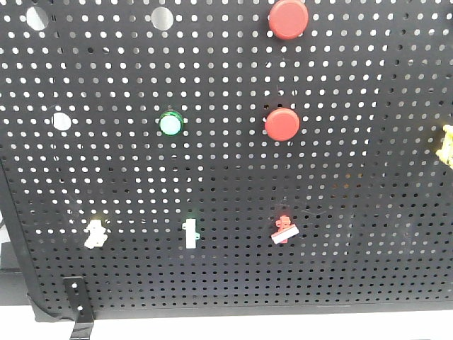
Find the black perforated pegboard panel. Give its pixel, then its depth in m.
(168, 155), 0.426 m
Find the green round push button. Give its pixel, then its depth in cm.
(170, 122), 39.4 cm
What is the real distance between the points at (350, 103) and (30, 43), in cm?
35.9
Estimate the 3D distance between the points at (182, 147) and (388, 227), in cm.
30.6
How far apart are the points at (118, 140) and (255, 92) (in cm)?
17.1
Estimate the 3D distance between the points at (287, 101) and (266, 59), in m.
0.054
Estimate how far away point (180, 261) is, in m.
0.502
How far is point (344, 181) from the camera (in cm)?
45.5
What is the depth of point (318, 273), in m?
0.521
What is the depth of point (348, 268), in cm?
51.8
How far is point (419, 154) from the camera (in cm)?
44.2
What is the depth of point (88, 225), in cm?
47.3
